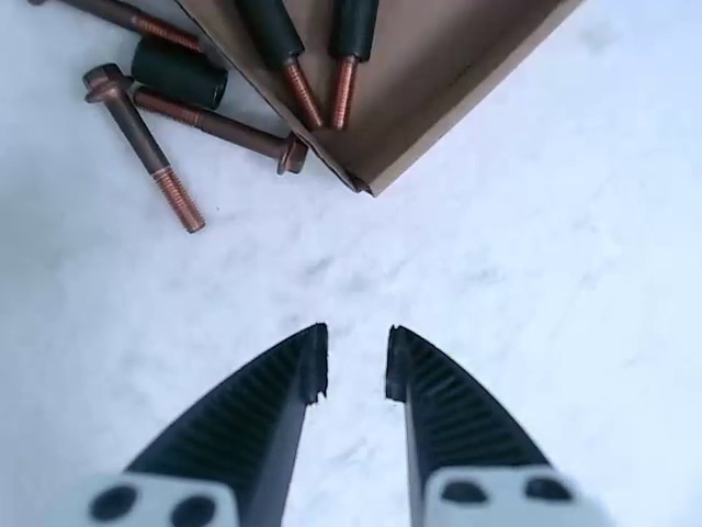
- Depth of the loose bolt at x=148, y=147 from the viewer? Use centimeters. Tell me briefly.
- The loose bolt at x=148, y=147 has a depth from the camera of 21.1 centimeters.
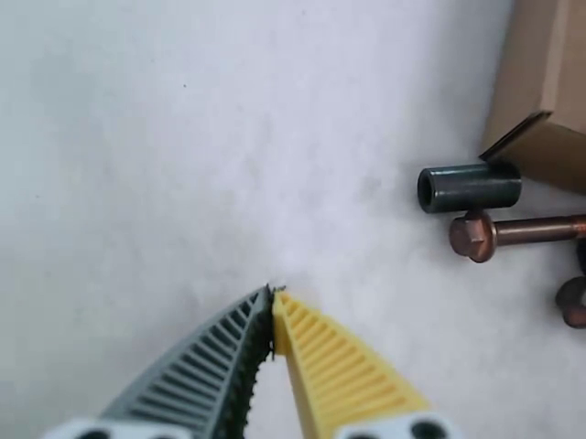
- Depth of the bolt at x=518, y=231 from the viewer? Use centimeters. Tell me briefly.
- The bolt at x=518, y=231 has a depth from the camera of 15.5 centimeters.
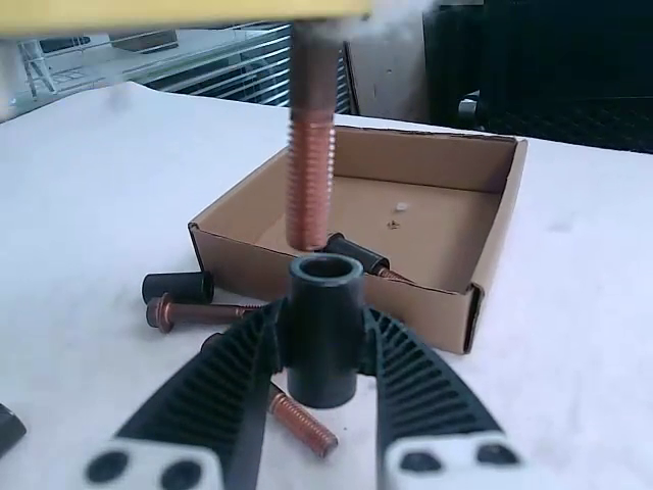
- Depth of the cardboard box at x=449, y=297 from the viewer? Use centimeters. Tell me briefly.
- The cardboard box at x=449, y=297 has a depth from the camera of 19.3 centimeters.
